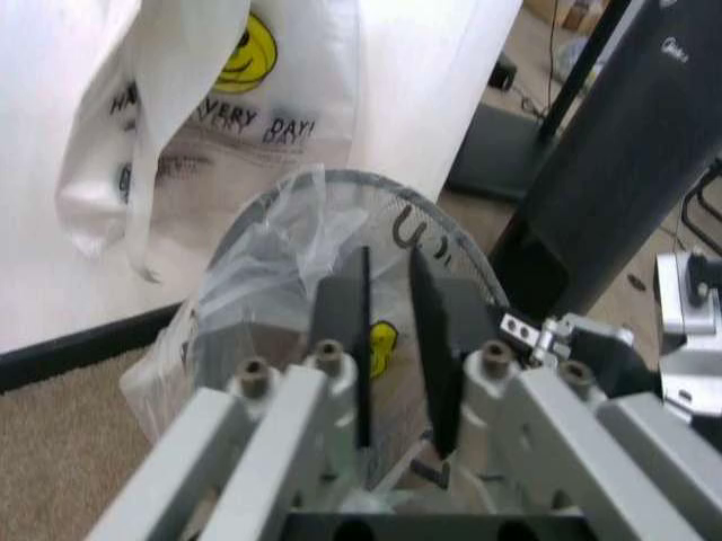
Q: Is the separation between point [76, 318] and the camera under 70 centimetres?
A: Yes
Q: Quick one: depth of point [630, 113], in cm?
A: 62.6
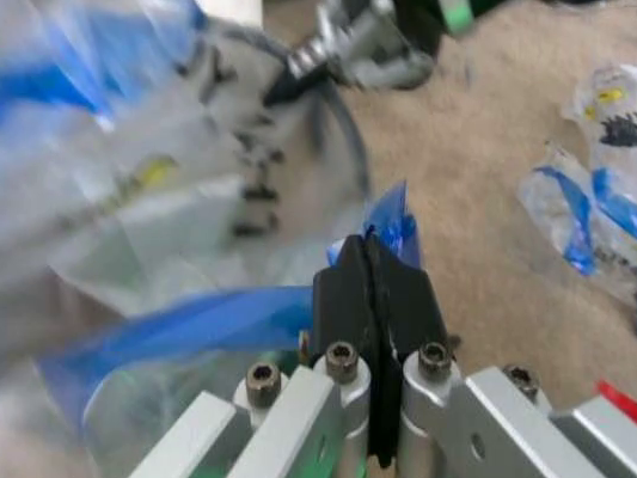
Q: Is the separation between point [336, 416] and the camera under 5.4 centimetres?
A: No
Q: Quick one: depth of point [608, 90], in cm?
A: 72.4
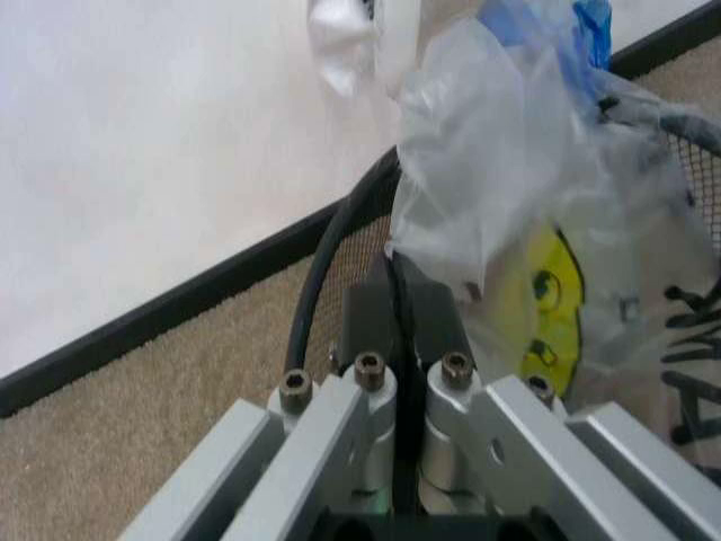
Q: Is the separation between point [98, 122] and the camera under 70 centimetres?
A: Yes
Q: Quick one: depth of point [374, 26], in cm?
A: 30.9
